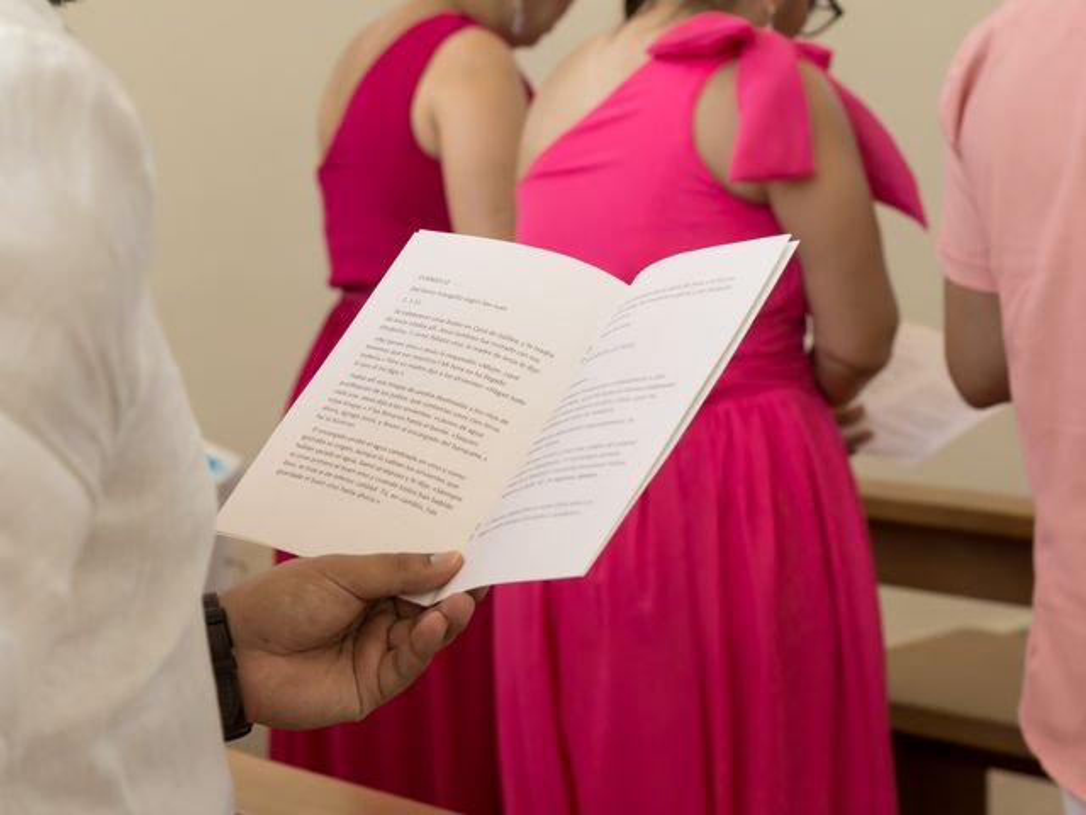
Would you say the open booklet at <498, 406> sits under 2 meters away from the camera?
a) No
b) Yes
b
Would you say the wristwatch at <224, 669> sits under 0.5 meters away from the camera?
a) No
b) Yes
a
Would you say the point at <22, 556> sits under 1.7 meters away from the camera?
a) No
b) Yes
b
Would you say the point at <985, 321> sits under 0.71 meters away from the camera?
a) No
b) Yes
a
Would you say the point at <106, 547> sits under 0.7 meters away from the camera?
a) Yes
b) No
b
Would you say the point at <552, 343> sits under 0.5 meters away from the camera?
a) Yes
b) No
b
